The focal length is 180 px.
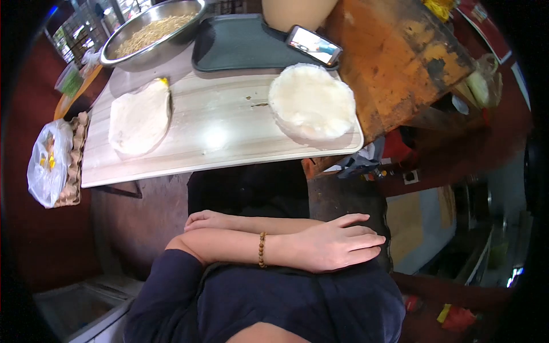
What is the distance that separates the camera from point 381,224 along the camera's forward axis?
1.135m

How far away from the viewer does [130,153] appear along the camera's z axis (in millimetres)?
316

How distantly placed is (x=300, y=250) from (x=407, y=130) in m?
0.805

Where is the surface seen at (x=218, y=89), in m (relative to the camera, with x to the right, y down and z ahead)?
(-0.132, -0.209, 0.396)

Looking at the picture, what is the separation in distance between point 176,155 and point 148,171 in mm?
84

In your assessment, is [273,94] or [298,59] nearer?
[273,94]

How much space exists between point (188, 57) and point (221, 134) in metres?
0.289

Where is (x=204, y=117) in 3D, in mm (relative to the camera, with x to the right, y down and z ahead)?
(-155, -126, 375)

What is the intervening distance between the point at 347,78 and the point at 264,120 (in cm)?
30.7

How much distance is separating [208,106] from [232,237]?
30.4 centimetres

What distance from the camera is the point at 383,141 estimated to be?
685mm

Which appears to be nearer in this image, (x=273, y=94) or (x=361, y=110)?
(x=273, y=94)

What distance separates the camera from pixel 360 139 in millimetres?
415

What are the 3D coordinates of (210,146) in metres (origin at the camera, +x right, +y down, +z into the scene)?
(-0.130, -0.054, 0.361)

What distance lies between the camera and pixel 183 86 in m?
0.388

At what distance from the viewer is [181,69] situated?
396 mm

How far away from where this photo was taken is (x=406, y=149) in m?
0.696

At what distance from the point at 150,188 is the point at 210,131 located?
36.51 inches

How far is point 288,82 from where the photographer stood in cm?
38.1

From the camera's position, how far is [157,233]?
3.041ft
